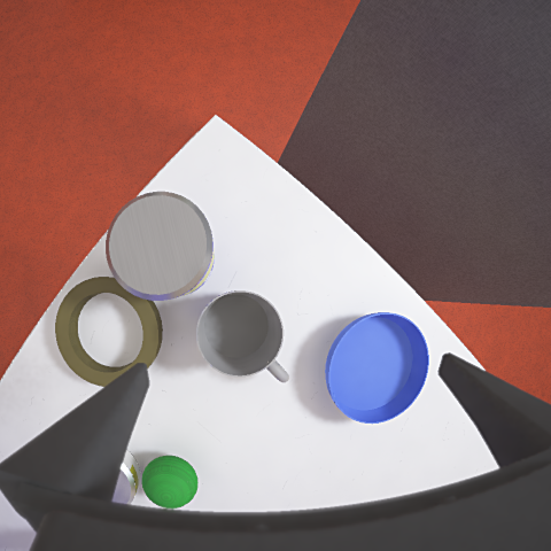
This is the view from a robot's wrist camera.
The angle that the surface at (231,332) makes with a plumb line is 90 degrees.
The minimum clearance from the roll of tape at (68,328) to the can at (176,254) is 0.8 cm.
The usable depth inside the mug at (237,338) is 5.6 cm.
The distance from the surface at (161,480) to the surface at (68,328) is 16.7 cm.
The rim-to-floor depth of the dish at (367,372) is 2.4 cm.
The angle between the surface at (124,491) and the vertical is 89 degrees.
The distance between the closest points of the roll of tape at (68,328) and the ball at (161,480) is 8.1 cm.
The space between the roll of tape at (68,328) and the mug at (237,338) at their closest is 3.8 cm.
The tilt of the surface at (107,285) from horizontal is 0 degrees.
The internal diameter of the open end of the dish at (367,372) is 11.1 cm.
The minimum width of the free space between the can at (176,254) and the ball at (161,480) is 15.9 cm.
